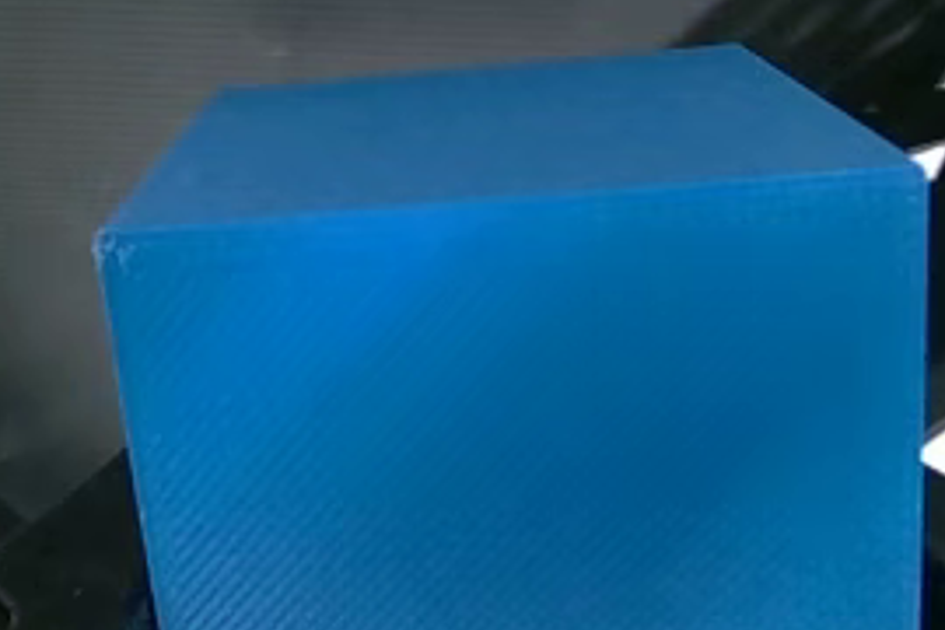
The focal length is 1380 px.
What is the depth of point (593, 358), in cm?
6.6
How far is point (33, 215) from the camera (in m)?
0.18
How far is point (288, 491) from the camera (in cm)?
6.8
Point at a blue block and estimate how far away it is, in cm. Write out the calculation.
Pixel: (526, 365)
Edges: (148, 556), (918, 556)
Span in pixels = 918 - 148 = 770 px
Real span ≈ 3.9 cm
Depth = focal length · real span / span in pixels = 1380 · 3.9 / 770 = 7.0 cm
